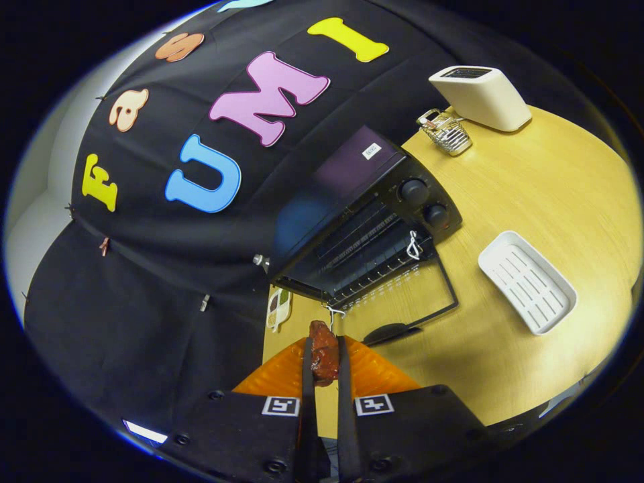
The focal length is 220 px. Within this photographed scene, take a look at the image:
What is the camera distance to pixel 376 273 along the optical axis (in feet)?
1.292

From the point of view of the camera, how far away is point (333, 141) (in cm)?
69.0

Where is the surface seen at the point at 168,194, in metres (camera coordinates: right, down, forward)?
(-0.661, -0.243, 0.763)

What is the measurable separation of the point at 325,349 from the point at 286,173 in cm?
76.2

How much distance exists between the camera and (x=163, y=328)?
79.0cm

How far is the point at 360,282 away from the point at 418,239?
5.98 inches

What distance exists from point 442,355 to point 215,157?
0.922 m

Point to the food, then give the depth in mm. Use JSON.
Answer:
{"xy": [323, 354], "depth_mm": 107}

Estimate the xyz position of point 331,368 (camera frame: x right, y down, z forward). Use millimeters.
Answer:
(5, 75, 96)

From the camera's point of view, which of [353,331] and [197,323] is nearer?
[353,331]

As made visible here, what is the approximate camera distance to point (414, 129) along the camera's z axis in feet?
2.119

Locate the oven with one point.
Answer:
[357, 222]

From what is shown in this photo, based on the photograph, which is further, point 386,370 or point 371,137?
point 371,137

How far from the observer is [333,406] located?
337 millimetres

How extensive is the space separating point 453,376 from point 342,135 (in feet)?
2.613

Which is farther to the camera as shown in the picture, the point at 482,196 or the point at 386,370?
the point at 482,196

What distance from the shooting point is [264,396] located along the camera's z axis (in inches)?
2.45

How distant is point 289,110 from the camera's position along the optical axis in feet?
2.012

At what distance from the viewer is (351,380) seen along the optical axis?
8.1 cm
